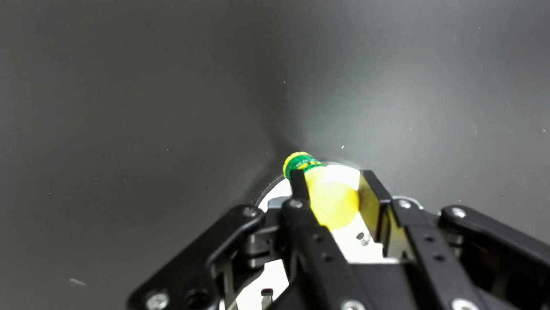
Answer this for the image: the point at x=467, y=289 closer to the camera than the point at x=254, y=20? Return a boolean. true
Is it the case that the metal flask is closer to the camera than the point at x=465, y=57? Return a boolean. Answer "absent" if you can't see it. absent
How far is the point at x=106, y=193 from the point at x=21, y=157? It's about 7.6 cm.
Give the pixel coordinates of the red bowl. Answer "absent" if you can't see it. absent
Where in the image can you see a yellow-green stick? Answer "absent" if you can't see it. x=332, y=204
